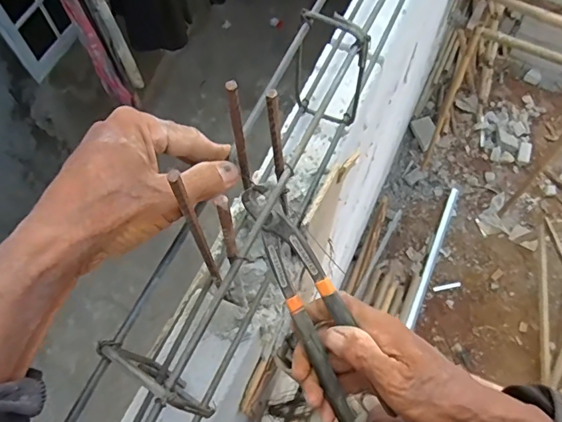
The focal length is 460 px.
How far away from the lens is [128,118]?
0.305m

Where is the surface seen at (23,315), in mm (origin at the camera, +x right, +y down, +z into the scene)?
(-138, 57, 246)

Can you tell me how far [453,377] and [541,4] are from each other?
2.588m

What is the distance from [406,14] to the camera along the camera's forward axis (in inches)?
81.15

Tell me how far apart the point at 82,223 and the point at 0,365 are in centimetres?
8.4

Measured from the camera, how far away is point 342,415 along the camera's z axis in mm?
376

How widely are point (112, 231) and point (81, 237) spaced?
18 millimetres

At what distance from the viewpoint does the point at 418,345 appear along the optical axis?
0.339 m

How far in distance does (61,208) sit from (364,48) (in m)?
0.291

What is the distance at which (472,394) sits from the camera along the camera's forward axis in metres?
0.328

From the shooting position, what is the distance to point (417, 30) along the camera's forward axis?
7.126 ft

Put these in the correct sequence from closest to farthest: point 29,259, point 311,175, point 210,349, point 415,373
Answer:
point 29,259 → point 415,373 → point 210,349 → point 311,175

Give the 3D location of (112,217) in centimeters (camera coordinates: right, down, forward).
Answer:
(-9.8, 0.4, 27.2)

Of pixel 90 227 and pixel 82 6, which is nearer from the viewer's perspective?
pixel 90 227

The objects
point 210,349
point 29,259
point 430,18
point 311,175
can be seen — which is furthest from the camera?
point 430,18

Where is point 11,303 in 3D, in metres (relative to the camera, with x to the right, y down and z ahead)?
(-0.138, 0.048, 0.237)

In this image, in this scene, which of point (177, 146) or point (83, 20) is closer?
point (177, 146)

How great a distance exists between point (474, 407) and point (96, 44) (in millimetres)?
2414

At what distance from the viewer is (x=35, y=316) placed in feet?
0.835

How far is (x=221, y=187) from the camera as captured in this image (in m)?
0.337

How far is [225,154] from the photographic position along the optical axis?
363 millimetres

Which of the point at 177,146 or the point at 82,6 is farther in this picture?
the point at 82,6

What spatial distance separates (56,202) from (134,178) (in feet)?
0.148
